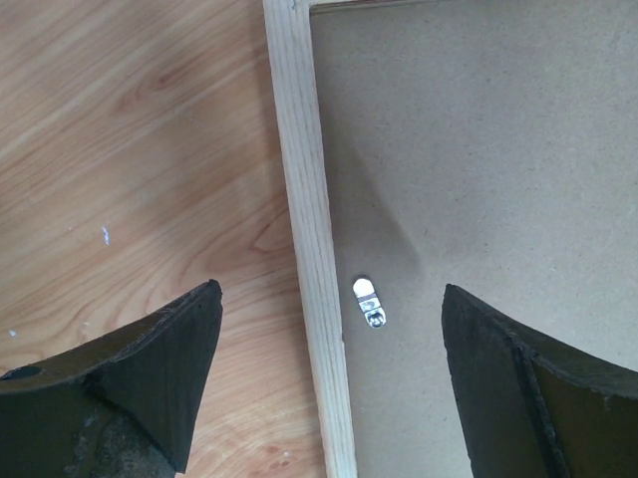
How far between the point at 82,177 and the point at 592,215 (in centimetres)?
19.2

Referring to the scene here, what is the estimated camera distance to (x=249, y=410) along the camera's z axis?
0.20 meters

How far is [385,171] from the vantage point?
0.16 metres

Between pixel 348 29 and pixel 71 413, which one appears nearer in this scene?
pixel 71 413

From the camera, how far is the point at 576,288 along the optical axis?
171mm

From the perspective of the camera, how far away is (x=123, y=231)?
0.552ft

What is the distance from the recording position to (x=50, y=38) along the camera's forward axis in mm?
142

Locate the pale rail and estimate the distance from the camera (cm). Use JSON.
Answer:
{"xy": [307, 199], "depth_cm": 16.1}

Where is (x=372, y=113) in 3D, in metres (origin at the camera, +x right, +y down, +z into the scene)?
(0.019, -0.044, 0.151)

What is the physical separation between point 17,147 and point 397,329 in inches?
6.32

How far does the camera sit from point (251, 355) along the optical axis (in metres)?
0.19

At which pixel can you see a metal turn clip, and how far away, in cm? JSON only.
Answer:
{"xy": [368, 302], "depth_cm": 17.8}

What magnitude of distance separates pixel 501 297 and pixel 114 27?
0.17 metres

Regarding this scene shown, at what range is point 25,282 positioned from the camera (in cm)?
17.6

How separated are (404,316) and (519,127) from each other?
0.283 feet

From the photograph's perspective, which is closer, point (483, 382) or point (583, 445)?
point (583, 445)

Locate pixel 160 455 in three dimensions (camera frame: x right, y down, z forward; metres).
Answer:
(-0.036, 0.049, 0.097)

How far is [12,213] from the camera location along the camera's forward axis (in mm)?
165
